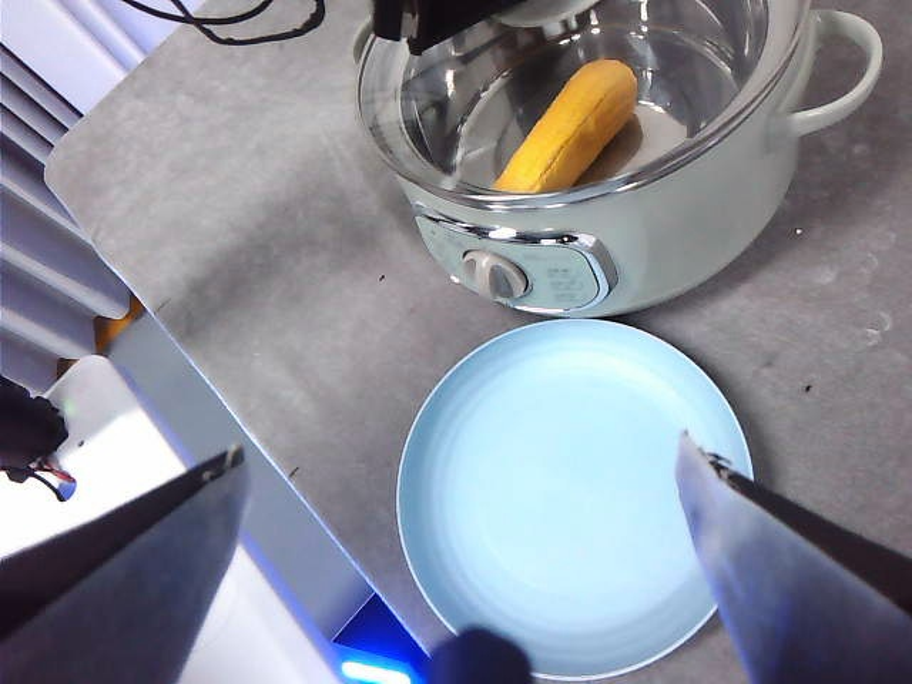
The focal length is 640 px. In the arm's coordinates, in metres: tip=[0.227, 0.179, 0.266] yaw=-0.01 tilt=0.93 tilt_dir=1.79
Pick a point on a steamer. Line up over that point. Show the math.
Steamer: at (684, 242)
Spot straight below the gripper: (596, 615)
Error right in the image: about 0.069 m
Error up in the image: about 0.170 m
Image right, in the arm's axes = (cos(yaw), sin(yaw)) = (cos(-0.01), sin(-0.01)) = (1.000, -0.010)
Image up, in the arm's axes = (-sin(yaw), cos(yaw)) = (0.010, 1.000)
Move = error right * image right + error up * image up = 0.069 * (1.000, -0.010) + 0.170 * (0.010, 1.000) = (0.071, 0.169) m
New position = tip + move = (0.227, 0.179) + (0.071, 0.169) = (0.298, 0.348) m
Distance to move = sqrt(0.071^2 + 0.169^2) = 0.183 m
Lined up before the move (within 0.02 m)? 0.183 >= 0.02, so no
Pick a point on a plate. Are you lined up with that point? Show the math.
Plate: at (570, 486)
Spot straight below the gripper: (596, 615)
Error right in the image: about -0.008 m
Error up in the image: about 0.069 m
Image right, in the arm's axes = (cos(yaw), sin(yaw)) = (cos(-0.01), sin(-0.01)) = (1.000, -0.010)
Image up, in the arm's axes = (-sin(yaw), cos(yaw)) = (0.010, 1.000)
Move = error right * image right + error up * image up = -0.008 * (1.000, -0.010) + 0.069 * (0.010, 1.000) = (-0.007, 0.069) m
New position = tip + move = (0.227, 0.179) + (-0.007, 0.069) = (0.220, 0.248) m
Distance to move = sqrt((-0.007)^2 + 0.069^2) = 0.069 m
Lined up (within 0.02 m)? 0.069 >= 0.02, so no
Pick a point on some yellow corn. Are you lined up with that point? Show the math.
Yellow corn: at (569, 128)
Spot straight below the gripper: (596, 615)
Error right in the image: about 0.016 m (measured in the arm's xy plane; from this camera angle, the point appears left of the landing spot)
Error up in the image: about 0.256 m
Image right, in the arm's axes = (cos(yaw), sin(yaw)) = (cos(-0.01), sin(-0.01)) = (1.000, -0.010)
Image up, in the arm's axes = (-sin(yaw), cos(yaw)) = (0.010, 1.000)
Move = error right * image right + error up * image up = 0.016 * (1.000, -0.010) + 0.256 * (0.010, 1.000) = (0.019, 0.256) m
New position = tip + move = (0.227, 0.179) + (0.019, 0.256) = (0.246, 0.435) m
Distance to move = sqrt(0.019^2 + 0.256^2) = 0.257 m
Lined up (within 0.02 m)? 0.257 >= 0.02, so no
